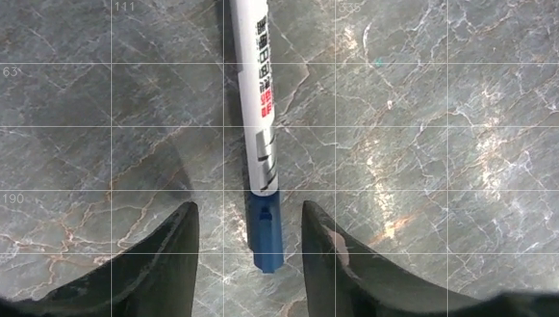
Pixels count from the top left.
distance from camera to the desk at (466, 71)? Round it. 6 inches.
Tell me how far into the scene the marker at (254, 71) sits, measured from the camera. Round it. 5 inches.
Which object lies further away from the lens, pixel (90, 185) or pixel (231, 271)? Pixel (231, 271).
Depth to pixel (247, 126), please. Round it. 5 inches.
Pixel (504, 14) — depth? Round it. 6 inches.
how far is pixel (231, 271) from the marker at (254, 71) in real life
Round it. 4 inches.
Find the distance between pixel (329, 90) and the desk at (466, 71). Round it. 2 inches.
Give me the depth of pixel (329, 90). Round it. 6 inches.
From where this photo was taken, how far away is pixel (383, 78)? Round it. 6 inches.
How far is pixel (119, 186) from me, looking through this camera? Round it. 6 inches.
